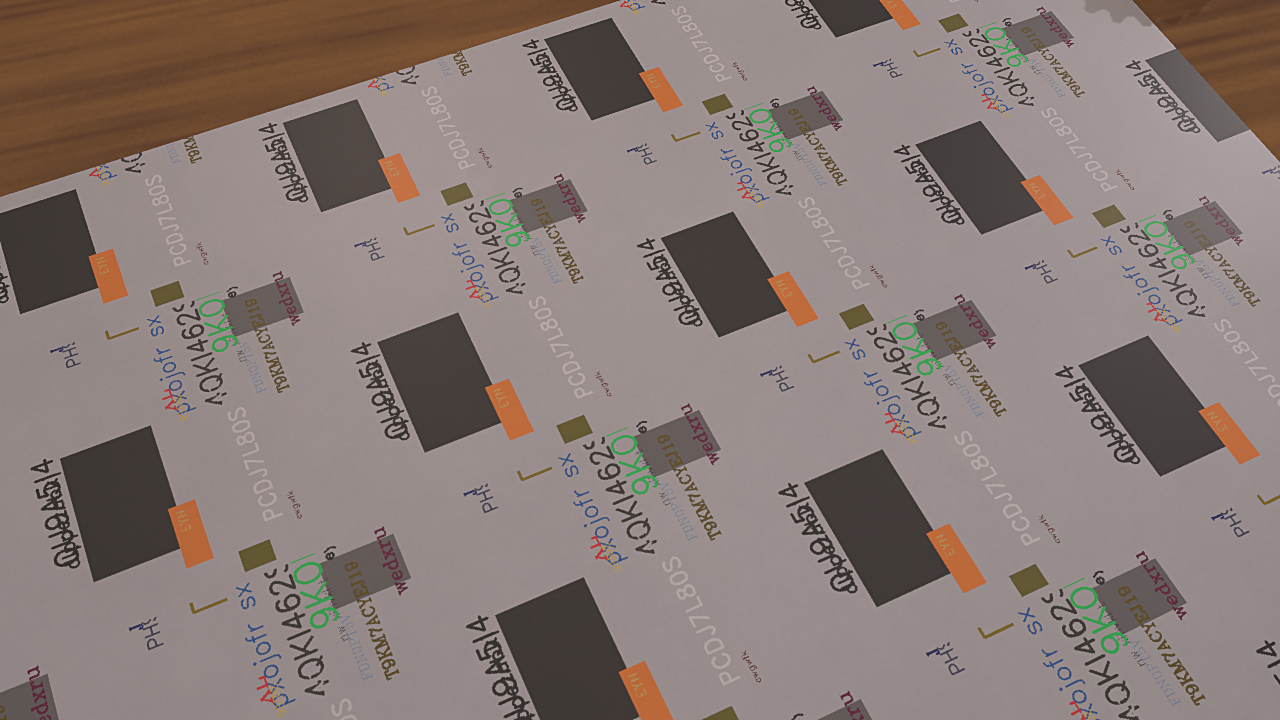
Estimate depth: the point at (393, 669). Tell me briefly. About 0.190 meters from the camera.
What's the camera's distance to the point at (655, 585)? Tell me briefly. I'd say 0.197 meters.
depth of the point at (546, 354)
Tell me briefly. It's 0.217 meters away.
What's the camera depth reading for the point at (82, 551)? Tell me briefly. Somewhere near 0.198 meters.
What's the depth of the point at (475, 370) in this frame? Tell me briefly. About 0.216 meters.
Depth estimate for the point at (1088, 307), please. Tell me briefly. That's 0.225 meters.
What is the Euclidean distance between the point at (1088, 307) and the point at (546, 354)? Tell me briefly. Close to 0.092 meters.
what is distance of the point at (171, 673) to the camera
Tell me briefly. Its depth is about 0.189 meters.
